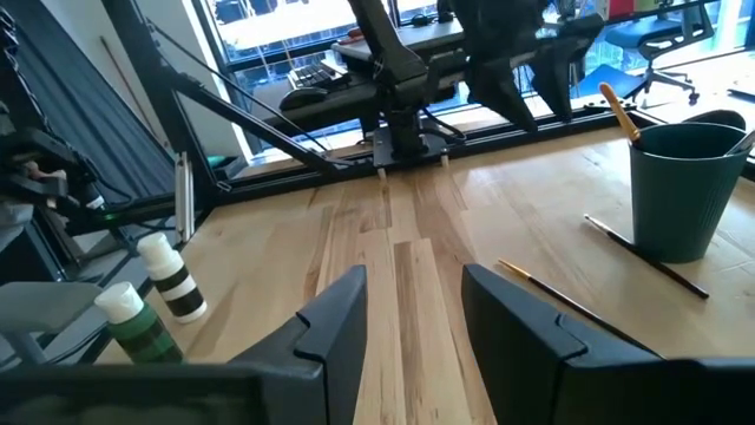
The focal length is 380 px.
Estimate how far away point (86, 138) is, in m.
2.41
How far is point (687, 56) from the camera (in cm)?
321.2
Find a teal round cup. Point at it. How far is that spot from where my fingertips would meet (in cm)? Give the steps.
Where the fingertips would meet: pixel (422, 277), depth ≈ 10.9 cm
Teal round cup: pixel (685, 176), depth ≈ 29.5 cm
Ahead = object depth − fingertip depth = 29.5 − 10.9 = 18.6 cm
Right of the fingertips ≈ 22.4 cm
Down from the fingertips ≈ -4.6 cm
Straight-line distance = √(ahead² + right² + down²) = √(18.6² + 22.4² + (-4.6)²) = 29.5 cm
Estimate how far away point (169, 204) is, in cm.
69.6
